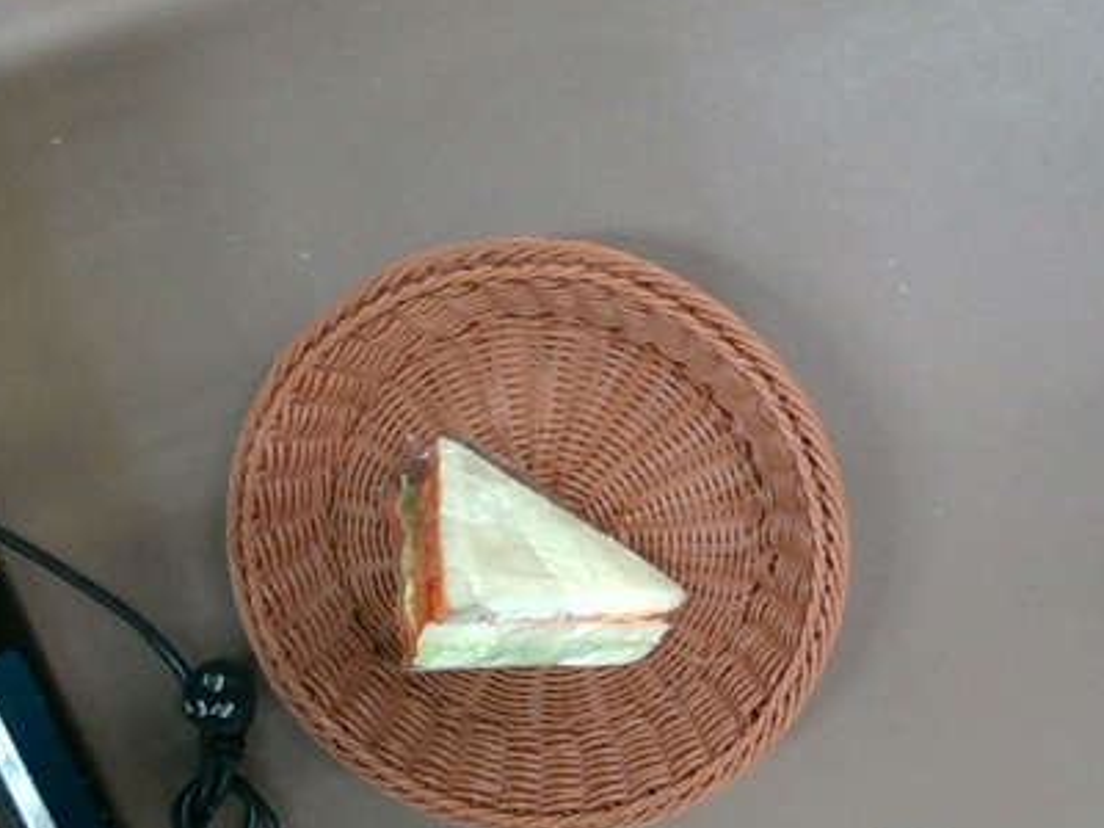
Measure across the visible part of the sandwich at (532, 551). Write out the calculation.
Real size ≈ 11.0 cm
Edge pixels: (402, 554), (631, 549)
Apparent size = √((631 - 402)² + (554 - 549)²) = 229 px
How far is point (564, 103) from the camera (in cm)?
50.3
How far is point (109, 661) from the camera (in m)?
0.584
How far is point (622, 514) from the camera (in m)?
0.542
